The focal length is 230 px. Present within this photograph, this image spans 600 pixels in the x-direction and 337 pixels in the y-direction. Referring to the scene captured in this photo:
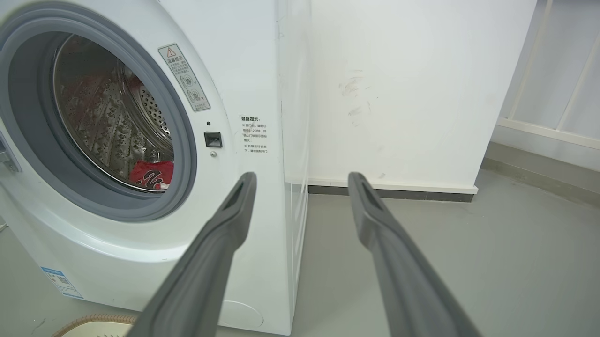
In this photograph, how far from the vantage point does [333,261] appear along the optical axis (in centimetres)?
71.3

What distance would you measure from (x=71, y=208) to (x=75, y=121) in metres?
0.189

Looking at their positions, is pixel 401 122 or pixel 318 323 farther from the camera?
pixel 401 122

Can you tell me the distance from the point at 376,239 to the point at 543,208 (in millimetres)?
1282

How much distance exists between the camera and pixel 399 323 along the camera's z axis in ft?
0.203

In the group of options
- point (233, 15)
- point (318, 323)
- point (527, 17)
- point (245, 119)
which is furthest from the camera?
point (527, 17)

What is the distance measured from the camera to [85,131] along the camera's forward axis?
0.568m

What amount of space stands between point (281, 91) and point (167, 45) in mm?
147

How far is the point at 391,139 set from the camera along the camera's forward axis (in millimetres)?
889

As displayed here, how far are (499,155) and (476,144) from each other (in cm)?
54.1

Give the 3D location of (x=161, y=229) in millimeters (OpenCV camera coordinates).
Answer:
(-251, 117, 418)

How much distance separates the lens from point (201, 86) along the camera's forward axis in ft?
0.938

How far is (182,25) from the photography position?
0.239 m

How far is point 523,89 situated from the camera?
1105 mm

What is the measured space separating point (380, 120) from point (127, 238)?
83.8 cm

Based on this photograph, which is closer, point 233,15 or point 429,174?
point 233,15

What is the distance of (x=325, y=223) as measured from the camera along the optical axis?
34.25 inches

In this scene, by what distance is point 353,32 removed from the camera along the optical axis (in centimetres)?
76.8

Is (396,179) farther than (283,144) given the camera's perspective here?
Yes

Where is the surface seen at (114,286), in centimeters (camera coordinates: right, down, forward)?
(-41.5, 27.4, 50.0)

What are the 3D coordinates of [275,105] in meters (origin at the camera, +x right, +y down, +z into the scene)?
(-0.027, -0.070, 0.268)

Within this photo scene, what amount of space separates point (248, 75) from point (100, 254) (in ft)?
1.588

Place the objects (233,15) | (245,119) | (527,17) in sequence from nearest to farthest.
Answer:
(233,15) < (245,119) < (527,17)
